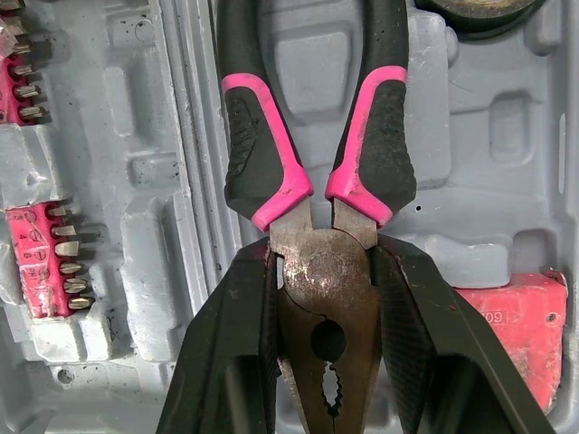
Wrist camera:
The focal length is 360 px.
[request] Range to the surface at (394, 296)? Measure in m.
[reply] ~0.074 metres
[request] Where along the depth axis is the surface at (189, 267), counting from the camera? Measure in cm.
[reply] ~13.4 centimetres
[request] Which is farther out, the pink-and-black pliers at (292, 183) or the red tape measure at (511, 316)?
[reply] the red tape measure
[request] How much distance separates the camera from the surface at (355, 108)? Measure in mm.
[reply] ~91 millimetres
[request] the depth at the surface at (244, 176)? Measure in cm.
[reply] ~8.7 centimetres
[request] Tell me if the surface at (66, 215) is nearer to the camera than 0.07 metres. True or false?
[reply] false
